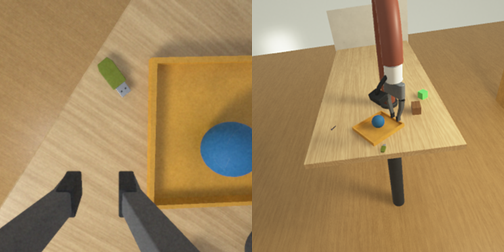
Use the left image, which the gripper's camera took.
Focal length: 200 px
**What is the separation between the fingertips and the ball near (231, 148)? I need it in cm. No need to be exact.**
about 13 centimetres

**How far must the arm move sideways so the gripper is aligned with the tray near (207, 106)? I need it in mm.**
right by 110 millimetres

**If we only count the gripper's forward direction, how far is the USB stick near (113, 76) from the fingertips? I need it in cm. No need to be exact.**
about 11 centimetres

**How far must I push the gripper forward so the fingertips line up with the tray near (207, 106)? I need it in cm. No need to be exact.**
about 12 centimetres

